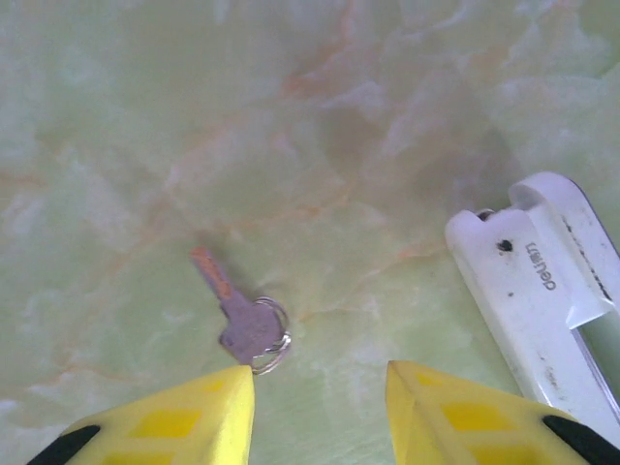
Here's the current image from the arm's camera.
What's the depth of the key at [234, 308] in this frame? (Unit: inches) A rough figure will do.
6 inches.
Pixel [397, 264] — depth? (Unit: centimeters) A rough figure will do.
14 centimeters.
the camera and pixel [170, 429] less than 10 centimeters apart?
Yep.
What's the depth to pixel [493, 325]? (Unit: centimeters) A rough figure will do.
12 centimeters.
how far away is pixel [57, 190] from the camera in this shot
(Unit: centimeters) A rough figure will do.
15 centimeters.
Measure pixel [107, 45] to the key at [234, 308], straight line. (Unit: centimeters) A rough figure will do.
12 centimeters.
